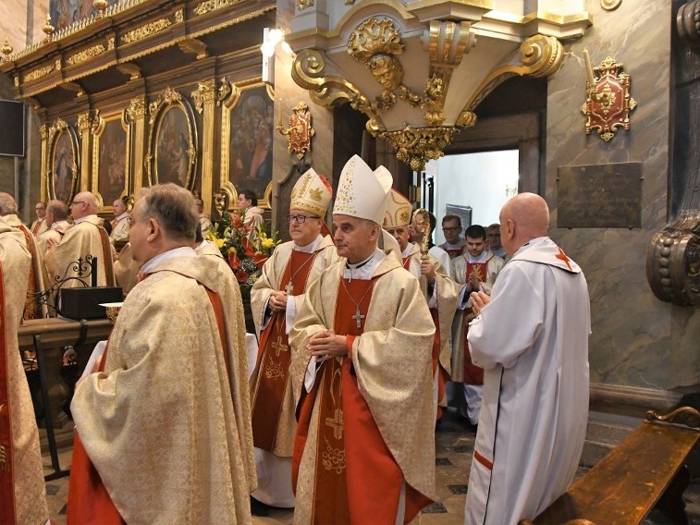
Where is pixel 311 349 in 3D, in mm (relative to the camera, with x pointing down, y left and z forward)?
(414, 185, 3168)

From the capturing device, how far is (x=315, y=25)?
5916 mm

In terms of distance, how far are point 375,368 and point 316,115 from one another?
4337 millimetres

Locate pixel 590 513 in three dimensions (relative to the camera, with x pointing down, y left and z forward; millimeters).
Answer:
(1057, -1011, 2843)

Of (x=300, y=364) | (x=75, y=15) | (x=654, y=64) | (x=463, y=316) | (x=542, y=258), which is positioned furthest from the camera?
(x=75, y=15)

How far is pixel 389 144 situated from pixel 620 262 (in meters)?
3.10

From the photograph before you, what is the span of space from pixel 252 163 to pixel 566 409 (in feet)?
22.9

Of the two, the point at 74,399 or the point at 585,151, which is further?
the point at 585,151

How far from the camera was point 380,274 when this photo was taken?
10.9ft

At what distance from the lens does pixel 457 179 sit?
10743mm

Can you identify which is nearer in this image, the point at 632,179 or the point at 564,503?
the point at 564,503

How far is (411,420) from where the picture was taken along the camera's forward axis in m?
3.14

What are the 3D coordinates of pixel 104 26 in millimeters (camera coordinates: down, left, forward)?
(-3855, 4000, 10823)

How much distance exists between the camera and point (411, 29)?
5.31 m

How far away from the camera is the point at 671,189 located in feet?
16.4

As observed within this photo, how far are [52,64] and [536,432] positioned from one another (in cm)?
1253

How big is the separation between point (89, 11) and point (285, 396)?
10444mm

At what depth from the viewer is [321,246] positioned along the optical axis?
459 centimetres

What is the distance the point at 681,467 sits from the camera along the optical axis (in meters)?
3.63

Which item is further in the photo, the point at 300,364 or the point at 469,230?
the point at 469,230

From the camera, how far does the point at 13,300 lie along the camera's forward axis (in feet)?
10.7

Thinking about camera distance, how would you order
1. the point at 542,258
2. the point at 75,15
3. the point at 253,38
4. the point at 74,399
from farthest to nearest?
the point at 75,15 > the point at 253,38 > the point at 542,258 > the point at 74,399

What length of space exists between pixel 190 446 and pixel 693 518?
11.2 ft
